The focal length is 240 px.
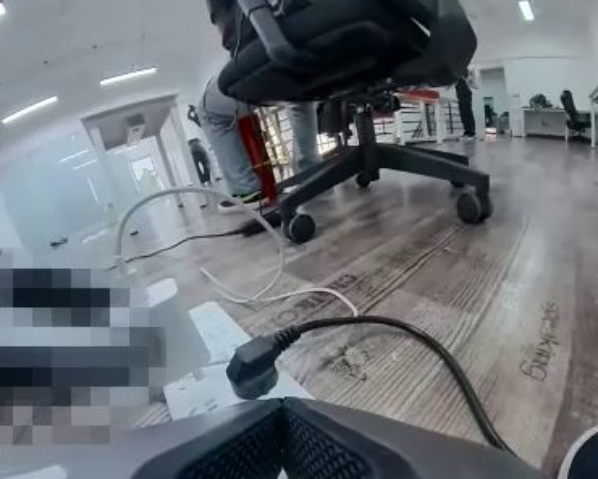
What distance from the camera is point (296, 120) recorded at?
104.8 cm

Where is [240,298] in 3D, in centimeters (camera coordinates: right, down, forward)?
(-8.9, 8.7, 34.9)

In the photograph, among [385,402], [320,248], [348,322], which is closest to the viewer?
[385,402]

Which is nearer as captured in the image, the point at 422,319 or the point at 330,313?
the point at 422,319

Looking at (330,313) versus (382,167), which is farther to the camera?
(382,167)

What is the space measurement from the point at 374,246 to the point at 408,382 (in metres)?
0.284

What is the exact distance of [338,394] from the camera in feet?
0.546

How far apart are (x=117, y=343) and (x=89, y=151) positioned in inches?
247.73

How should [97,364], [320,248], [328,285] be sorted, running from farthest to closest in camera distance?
1. [320,248]
2. [328,285]
3. [97,364]

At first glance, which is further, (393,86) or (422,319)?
(393,86)

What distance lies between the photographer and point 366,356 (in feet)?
0.652

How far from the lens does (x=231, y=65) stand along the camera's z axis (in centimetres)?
54.6

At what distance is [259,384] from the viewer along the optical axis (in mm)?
147

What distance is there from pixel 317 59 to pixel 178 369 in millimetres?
564

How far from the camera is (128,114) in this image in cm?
121.2

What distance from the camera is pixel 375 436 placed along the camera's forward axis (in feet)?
0.197

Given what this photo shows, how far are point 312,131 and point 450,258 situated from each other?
915 millimetres

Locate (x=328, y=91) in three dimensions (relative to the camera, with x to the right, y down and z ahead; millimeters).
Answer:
(80, -392, 609)

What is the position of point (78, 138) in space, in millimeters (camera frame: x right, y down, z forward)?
(-4633, -2361, 4011)

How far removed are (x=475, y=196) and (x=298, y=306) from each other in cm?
39.6

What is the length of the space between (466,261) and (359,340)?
0.216 meters

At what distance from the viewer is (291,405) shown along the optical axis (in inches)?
3.50

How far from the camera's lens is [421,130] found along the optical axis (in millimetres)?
3684
